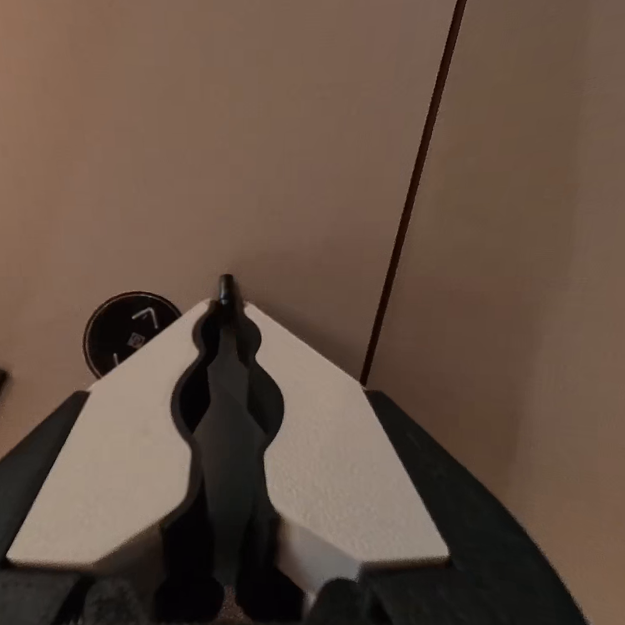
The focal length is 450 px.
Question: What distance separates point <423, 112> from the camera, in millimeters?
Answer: 197mm

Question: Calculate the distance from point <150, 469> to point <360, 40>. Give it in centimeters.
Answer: 19.4cm

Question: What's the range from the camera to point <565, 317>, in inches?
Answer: 7.3in

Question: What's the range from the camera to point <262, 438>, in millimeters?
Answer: 143mm

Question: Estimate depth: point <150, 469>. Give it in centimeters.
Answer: 7.2cm

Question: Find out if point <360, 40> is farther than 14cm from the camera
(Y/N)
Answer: Y

